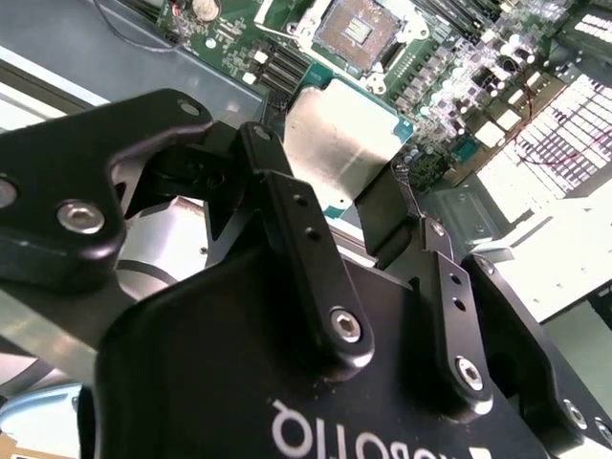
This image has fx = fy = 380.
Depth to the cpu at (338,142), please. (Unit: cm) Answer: Roughly 15.1 cm from the viewpoint.
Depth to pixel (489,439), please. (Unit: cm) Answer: Roughly 7.6 cm from the viewpoint.
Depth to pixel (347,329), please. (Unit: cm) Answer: Roughly 7.1 cm from the viewpoint.
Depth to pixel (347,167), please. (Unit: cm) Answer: Roughly 15.8 cm from the viewpoint.
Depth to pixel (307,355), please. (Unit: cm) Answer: Roughly 6.7 cm from the viewpoint.
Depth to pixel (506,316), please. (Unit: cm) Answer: Roughly 10.8 cm from the viewpoint.
